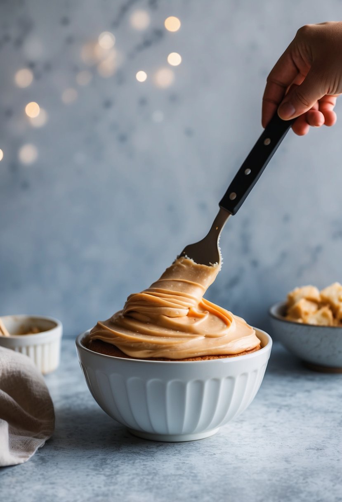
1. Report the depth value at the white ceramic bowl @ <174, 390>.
Roughly 64.4 centimetres from the viewpoint.
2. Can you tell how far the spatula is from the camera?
The depth is 72.4 centimetres.
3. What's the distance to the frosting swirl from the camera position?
Approximately 67.2 centimetres.
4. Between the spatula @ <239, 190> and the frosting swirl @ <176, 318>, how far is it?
Somewhere around 13.2 centimetres.
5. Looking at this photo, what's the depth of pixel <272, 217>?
Estimated at 98.1 centimetres.
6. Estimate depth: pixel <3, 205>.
Estimated at 98.3 centimetres.
